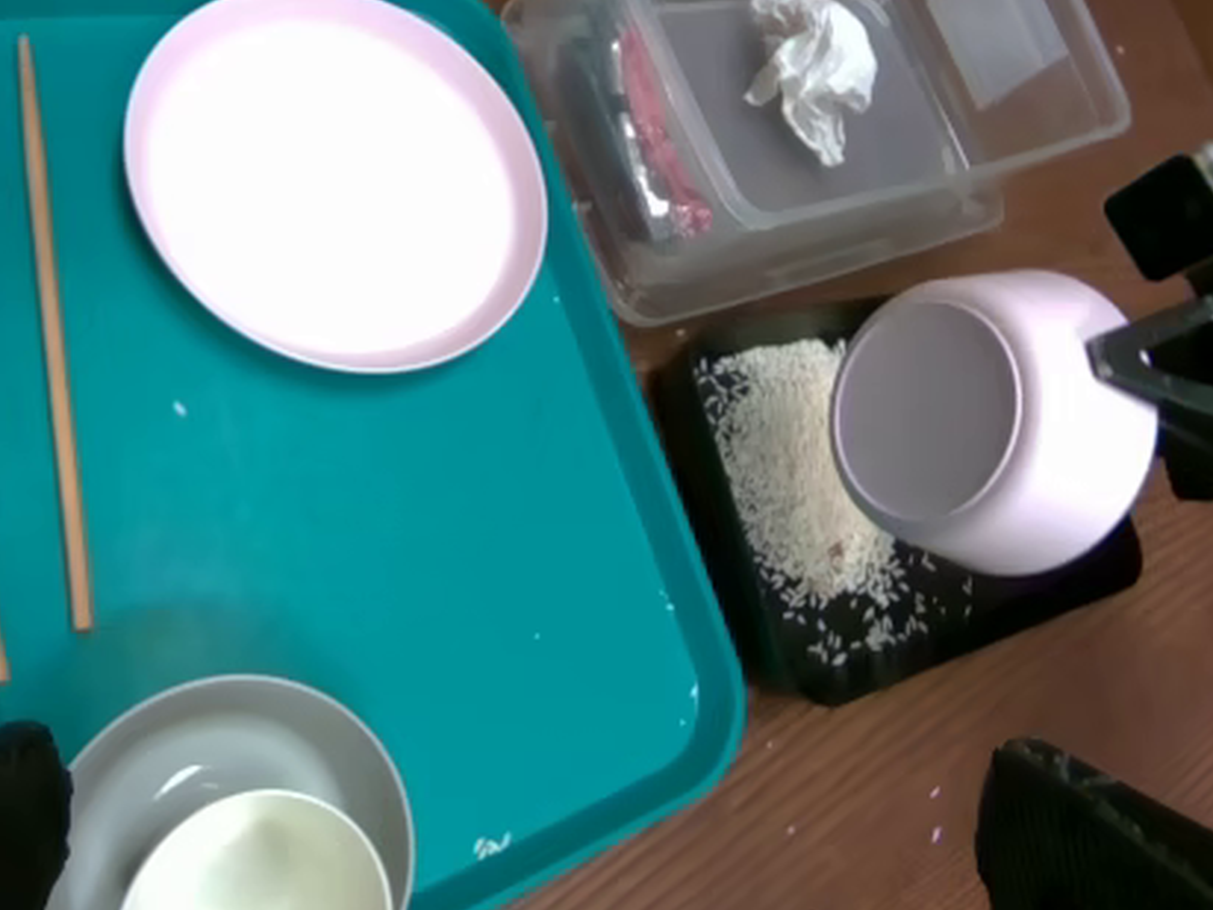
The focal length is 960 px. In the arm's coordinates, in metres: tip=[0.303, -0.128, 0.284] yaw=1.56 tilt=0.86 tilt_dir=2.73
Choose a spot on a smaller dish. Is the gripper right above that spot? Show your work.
Smaller dish: pixel (260, 887)
Where the gripper would land: (192, 751)
Offset right in the image ≈ 0.020 m
Offset up in the image ≈ -0.041 m
Image right, in the arm's axes = (cos(yaw), sin(yaw)) = (cos(1.56), sin(1.56)) = (0.011, 1.000)
Image up, in the arm's axes = (-sin(yaw), cos(yaw)) = (-1.000, 0.011)
Move = offset right × image right + offset up × image up = 0.020 × (0.011, 1.000) + (-0.041) × (-1.000, 0.011) = (0.041, 0.020) m
Goal = tip + move = (0.303, -0.128) + (0.041, 0.020) = (0.344, -0.108) m
Distance to move = √(0.041² + 0.020²) = 0.046 m
Lined up (within 0.02 m)? 0.046 ≥ 0.02, so no
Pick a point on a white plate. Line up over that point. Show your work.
White plate: pixel (331, 154)
Where the gripper would land: (192, 751)
Offset right in the image ≈ 0.031 m
Offset up in the image ≈ 0.255 m
Image right, in the arm's axes = (cos(yaw), sin(yaw)) = (cos(1.56), sin(1.56)) = (0.011, 1.000)
Image up, in the arm's axes = (-sin(yaw), cos(yaw)) = (-1.000, 0.011)
Move = offset right × image right + offset up × image up = 0.031 × (0.011, 1.000) + 0.255 × (-1.000, 0.011) = (-0.255, 0.034) m
Goal = tip + move = (0.303, -0.128) + (-0.255, 0.034) = (0.048, -0.094) m
Distance to move = √((-0.255)² + 0.034²) = 0.257 m
Lined up before the move (within 0.02 m)? 0.257 ≥ 0.02, so no
